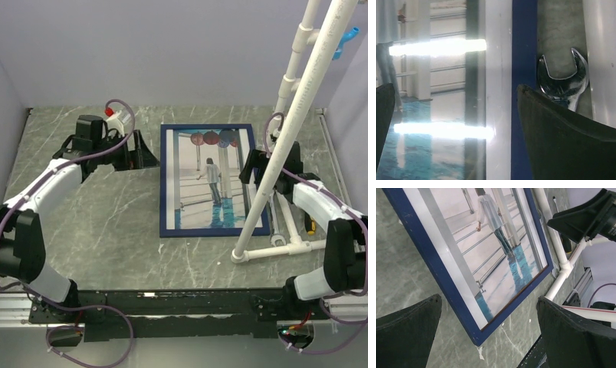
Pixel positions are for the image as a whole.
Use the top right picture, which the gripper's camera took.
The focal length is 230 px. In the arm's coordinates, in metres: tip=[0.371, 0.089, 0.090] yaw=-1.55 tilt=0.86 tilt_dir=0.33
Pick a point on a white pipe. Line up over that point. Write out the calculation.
White pipe: at (602, 30)
Going straight down, the gripper lands at: (483, 75)
Offset right in the image ~ 0.095 m
Offset up in the image ~ 0.040 m
Image right, in the arm's axes = (cos(yaw), sin(yaw)) = (cos(-1.55), sin(-1.55)) = (0.021, -1.000)
Image up, in the arm's axes = (-sin(yaw), cos(yaw)) = (1.000, 0.021)
Move = offset right * image right + offset up * image up = 0.095 * (0.021, -1.000) + 0.040 * (1.000, 0.021) = (0.042, -0.094) m
New position = tip + move = (0.371, 0.089) + (0.042, -0.094) = (0.413, -0.005) m
Distance to move = sqrt(0.042**2 + (-0.094)**2) = 0.103 m
Lined up before the move (within 0.02 m)? 0.103 >= 0.02, so no
